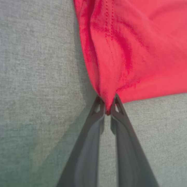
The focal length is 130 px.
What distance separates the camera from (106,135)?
0.349 ft

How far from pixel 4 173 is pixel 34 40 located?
0.283 feet

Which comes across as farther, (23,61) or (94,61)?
(94,61)

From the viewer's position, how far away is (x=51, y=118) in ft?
0.296

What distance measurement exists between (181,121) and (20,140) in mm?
177

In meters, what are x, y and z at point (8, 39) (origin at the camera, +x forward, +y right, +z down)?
(0.085, -0.056, -0.035)

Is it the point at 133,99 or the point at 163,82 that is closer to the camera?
the point at 133,99

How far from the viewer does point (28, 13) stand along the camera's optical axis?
93 millimetres

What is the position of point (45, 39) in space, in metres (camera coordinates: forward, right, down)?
(0.096, -0.036, -0.041)

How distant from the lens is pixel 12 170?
0.078 m

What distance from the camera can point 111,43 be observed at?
0.119 metres

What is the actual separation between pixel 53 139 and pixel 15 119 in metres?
0.027

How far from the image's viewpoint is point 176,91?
0.156 m

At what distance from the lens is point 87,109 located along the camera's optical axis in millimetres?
102

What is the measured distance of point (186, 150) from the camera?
0.505 ft

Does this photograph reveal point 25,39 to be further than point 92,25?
No

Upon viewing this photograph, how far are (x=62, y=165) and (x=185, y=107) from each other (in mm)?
169
